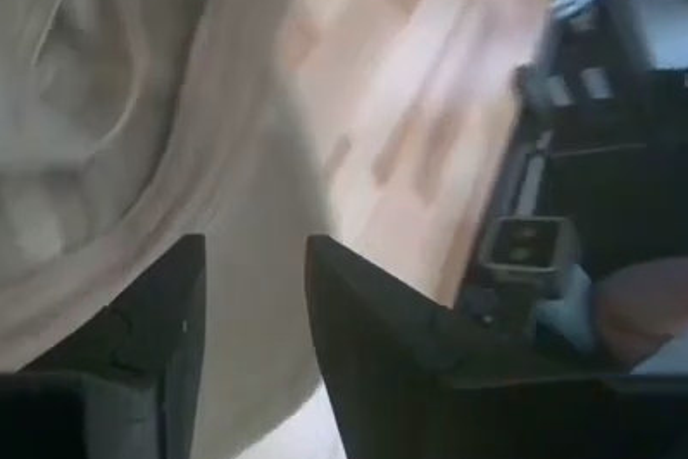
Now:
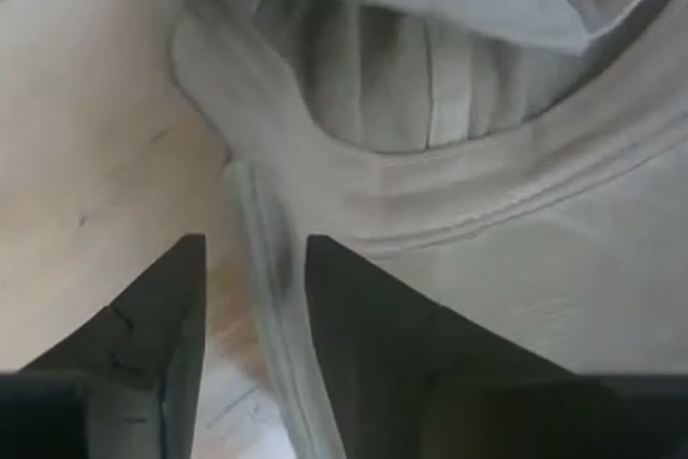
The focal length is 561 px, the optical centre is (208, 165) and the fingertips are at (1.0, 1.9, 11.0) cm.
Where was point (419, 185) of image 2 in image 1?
[32, 308]
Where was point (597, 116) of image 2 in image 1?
[171, 193]
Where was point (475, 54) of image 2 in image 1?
[48, 186]
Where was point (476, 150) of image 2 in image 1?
[82, 257]
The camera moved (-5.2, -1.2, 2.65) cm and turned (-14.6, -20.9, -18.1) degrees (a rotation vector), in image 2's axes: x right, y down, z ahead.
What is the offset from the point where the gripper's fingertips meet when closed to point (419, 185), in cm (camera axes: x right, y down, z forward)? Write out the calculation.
Match in image 1: (32, 308)
Lens distortion: small
Corrected for the turn = (32, 308) rotated by (14.6, 20.9, 18.1) degrees = (230, 134)
Disparity in x = 230 − 419 = -189 px
Pixels from centre = 230 − 208 = 22 px
Depth = (focal length × move right − pixels from centre × move ahead) ÷ disparity = (561 × (-5.2) − 22 × 2.65) ÷ (-189) = (-2917.2 − 58.3) ÷ (-189) = -2975.5 ÷ (-189) = 15.7 cm
Right of the camera = (x − centre x) × depth ÷ focal length = (419 − 208) × 15.7 ÷ 561 = 5.9 cm
Down from the camera = (y − centre y) × depth ÷ focal length = (185 − 165) × 15.7 ÷ 561 = 0.6 cm
From the fingertips = (right, down, depth) − fingertips = (5.9, 0.6, 15.7) − (1.0, 1.9, 11.0) = (4.9, -1.3, 4.7) cm
Between the fingers? no
